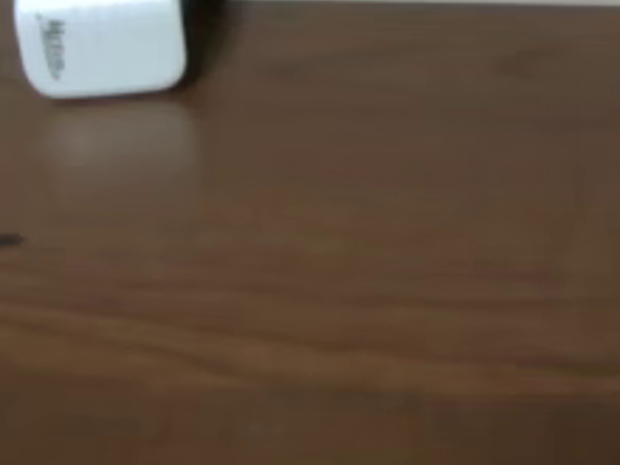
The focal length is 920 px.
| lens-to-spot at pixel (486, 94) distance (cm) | 49 |
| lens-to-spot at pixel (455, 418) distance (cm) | 32 |
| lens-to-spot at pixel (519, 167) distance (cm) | 43 |
